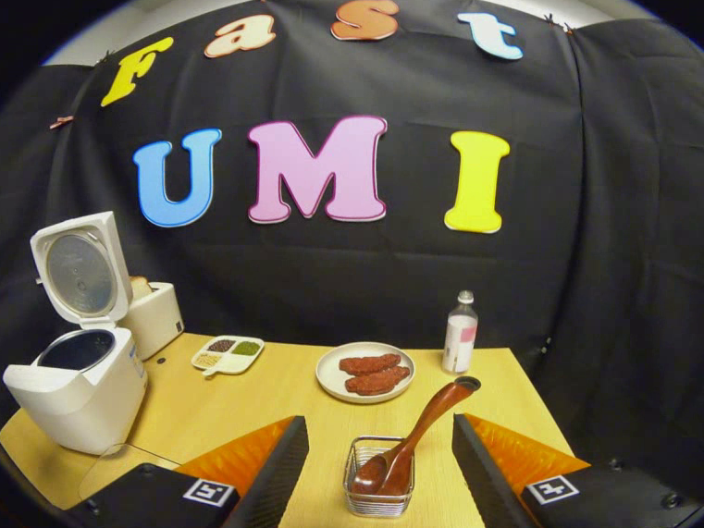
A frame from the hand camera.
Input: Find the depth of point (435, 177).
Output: The depth is 70.1 centimetres.
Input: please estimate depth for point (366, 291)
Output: Point (366, 291) sits about 77.8 centimetres away.
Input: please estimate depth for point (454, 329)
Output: The camera is 52.0 centimetres from point (454, 329).
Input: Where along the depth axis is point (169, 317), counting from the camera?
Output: Estimated at 69.5 centimetres.
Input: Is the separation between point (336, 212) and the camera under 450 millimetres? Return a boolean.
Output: False
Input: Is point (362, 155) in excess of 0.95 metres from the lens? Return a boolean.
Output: False
